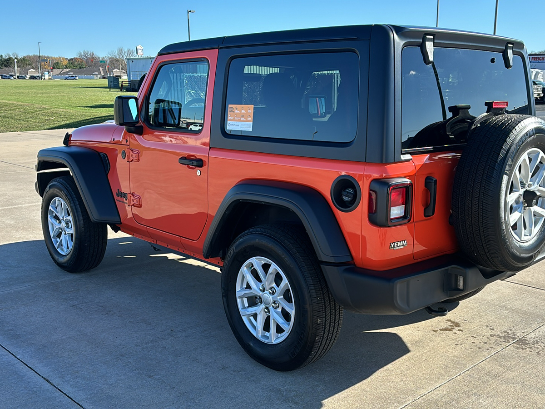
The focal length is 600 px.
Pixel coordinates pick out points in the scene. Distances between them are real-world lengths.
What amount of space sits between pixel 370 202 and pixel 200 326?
1.79 meters

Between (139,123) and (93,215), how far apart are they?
897 millimetres

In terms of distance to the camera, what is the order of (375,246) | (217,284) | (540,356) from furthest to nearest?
(217,284), (540,356), (375,246)

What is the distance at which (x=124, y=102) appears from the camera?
4526mm

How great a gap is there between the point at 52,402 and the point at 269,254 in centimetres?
139

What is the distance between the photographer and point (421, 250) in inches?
128

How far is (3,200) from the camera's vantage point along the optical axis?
8.62 meters

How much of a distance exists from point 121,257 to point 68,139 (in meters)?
1.27

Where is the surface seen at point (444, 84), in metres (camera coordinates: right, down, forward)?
(0.98, -0.68, 3.35)

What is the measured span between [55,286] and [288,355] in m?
2.54

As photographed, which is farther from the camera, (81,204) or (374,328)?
(81,204)

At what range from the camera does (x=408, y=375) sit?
3486mm

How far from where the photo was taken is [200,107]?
4.10 m

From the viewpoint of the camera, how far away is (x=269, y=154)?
11.7ft

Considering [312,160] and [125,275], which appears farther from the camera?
[125,275]

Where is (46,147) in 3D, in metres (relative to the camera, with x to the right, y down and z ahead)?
(-5.72, -1.45, 15.35)

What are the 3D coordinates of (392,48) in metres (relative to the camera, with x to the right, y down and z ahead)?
(0.61, -0.79, 3.02)

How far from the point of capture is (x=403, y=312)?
3111 mm

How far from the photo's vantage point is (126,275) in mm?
5417

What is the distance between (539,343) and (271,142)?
7.22ft

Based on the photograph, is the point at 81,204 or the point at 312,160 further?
the point at 81,204

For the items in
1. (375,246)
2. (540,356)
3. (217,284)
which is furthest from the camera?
(217,284)

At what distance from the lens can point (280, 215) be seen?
376cm
